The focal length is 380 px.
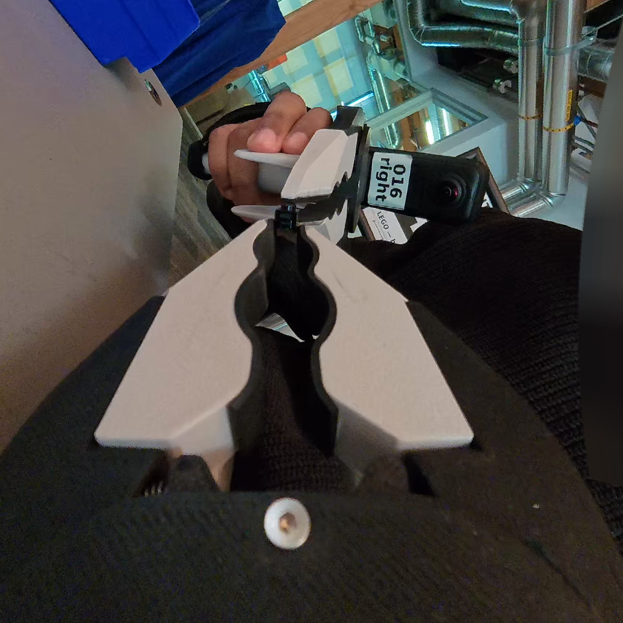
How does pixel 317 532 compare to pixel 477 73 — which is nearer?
pixel 317 532

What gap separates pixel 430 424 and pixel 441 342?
2.2 centimetres

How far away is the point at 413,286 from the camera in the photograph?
1.080 ft

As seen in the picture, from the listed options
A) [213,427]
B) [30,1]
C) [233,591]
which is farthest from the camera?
[30,1]

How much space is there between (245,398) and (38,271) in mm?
148

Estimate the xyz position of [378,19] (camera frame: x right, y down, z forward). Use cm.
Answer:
(82.4, -359.6, 431.9)

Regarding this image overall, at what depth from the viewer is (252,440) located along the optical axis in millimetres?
209

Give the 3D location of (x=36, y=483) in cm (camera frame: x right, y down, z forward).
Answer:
(-4.2, 2.6, 6.0)

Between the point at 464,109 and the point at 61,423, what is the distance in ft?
12.83

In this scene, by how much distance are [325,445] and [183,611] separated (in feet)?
0.58

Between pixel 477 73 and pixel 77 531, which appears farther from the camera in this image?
pixel 477 73

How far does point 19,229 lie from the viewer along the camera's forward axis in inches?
6.42

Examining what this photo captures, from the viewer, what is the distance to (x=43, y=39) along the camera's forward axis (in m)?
0.24

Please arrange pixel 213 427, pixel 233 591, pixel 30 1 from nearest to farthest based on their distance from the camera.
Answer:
pixel 233 591
pixel 213 427
pixel 30 1

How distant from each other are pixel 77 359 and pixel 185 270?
207mm

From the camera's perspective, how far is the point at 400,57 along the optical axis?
422.5 cm

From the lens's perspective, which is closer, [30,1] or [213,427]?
[213,427]

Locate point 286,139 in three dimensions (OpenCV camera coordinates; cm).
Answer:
(-1.4, -9.3, 19.4)

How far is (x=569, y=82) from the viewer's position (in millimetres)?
2279

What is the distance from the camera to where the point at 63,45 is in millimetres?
266

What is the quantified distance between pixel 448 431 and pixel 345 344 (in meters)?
0.03

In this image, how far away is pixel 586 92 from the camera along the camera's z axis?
8.636 ft

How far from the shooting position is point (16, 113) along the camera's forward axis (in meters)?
0.19
